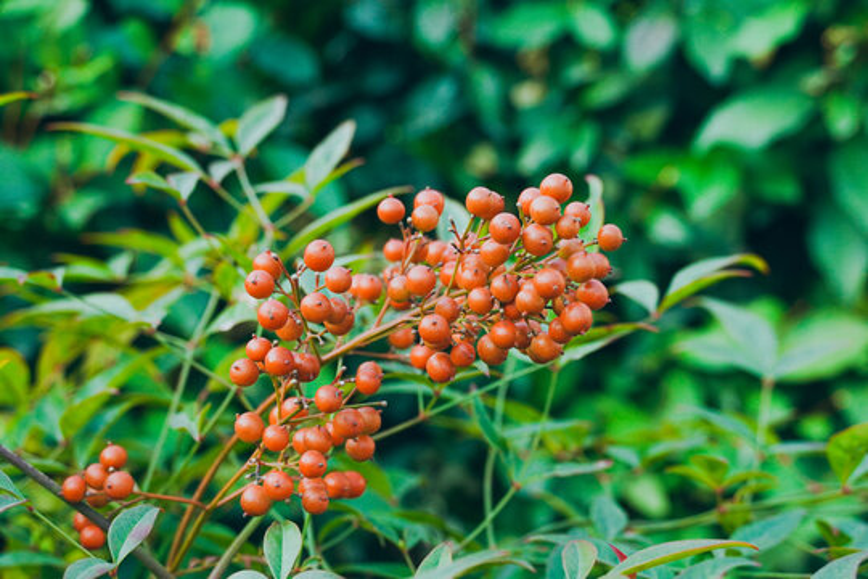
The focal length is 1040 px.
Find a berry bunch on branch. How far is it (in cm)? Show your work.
Pixel: (413, 316)
Edge pixels: (237, 431), (590, 213)
Apparent size = sqrt((590 - 237)^2 + (431 - 213)^2) = 415 px
Real size: about 9.4 cm
Depth = focal length * real size / apparent size = 1040 * 9.4 / 415 = 23.6 cm
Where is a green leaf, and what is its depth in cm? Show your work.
Pixel: (135, 143)
Edge pixels: (55, 123), (201, 169)
Apparent size = sqrt((201 - 55)^2 + (169 - 123)^2) = 153 px
Real size: about 4.3 cm
Depth = focal length * real size / apparent size = 1040 * 4.3 / 153 = 29.2 cm
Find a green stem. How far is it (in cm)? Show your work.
Pixel: (179, 388)
Edge pixels: (143, 488), (214, 291)
Apparent size = sqrt((214 - 143)^2 + (488 - 291)^2) = 209 px
Real size: about 5.7 cm
Depth = focal length * real size / apparent size = 1040 * 5.7 / 209 = 28.4 cm
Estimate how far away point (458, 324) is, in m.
0.239
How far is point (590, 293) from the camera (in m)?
0.234
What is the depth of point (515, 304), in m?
0.233
